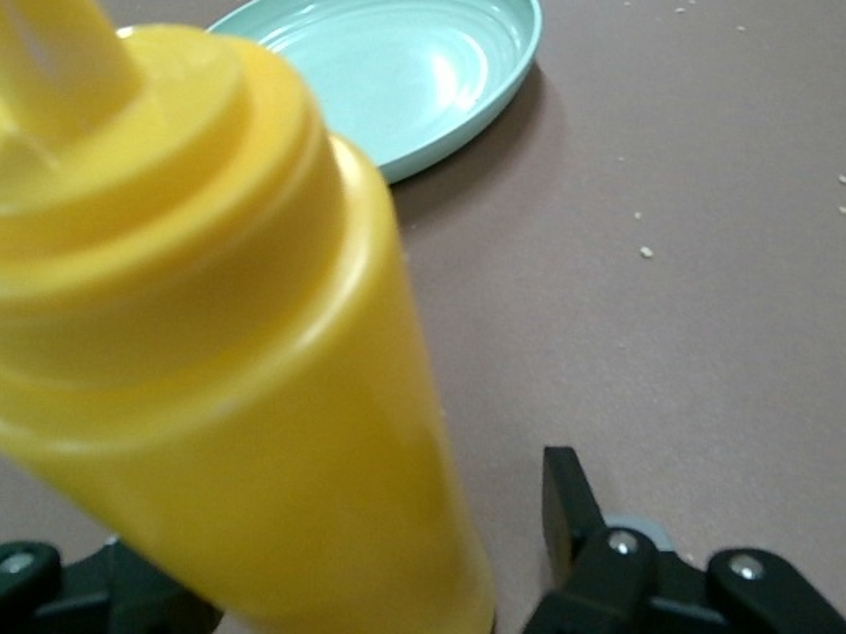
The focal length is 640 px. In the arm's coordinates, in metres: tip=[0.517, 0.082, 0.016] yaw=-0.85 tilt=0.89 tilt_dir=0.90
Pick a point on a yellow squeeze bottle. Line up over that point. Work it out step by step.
Yellow squeeze bottle: at (161, 277)
Going straight down, the gripper lands at: (430, 505)
Offset right in the image ≈ 0.012 m (measured in the arm's xy plane; from this camera angle, the point appears left of the landing spot)
Offset up in the image ≈ -0.035 m (measured in the arm's xy plane; from this camera angle, the point appears above the landing spot)
Image right, in the arm's axes = (cos(yaw), sin(yaw)) = (cos(-0.85), sin(-0.85)) = (0.660, -0.751)
Image up, in the arm's axes = (-sin(yaw), cos(yaw)) = (0.751, 0.660)
Move = offset right × image right + offset up × image up = 0.012 × (0.660, -0.751) + (-0.035) × (0.751, 0.660) = (-0.018, -0.032) m
Goal = tip + move = (0.517, 0.082) + (-0.018, -0.032) = (0.499, 0.050) m
Length of the move = √((-0.018)² + (-0.032)²) = 0.037 m
Lined up before moving (within 0.02 m)? 0.037 ≥ 0.02, so no
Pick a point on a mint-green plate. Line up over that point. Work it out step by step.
Mint-green plate: at (411, 47)
Going straight down, the gripper lands at: (430, 505)
Offset right in the image ≈ -0.011 m
Offset up in the image ≈ 0.242 m
Image right, in the arm's axes = (cos(yaw), sin(yaw)) = (cos(-0.85), sin(-0.85)) = (0.660, -0.751)
Image up, in the arm's axes = (-sin(yaw), cos(yaw)) = (0.751, 0.660)
Move = offset right × image right + offset up × image up = -0.011 × (0.660, -0.751) + 0.242 × (0.751, 0.660) = (0.174, 0.168) m
Goal = tip + move = (0.517, 0.082) + (0.174, 0.168) = (0.691, 0.250) m
Length of the move = √(0.174² + 0.168²) = 0.242 m
Lined up before moving (within 0.02 m)? 0.242 ≥ 0.02, so no
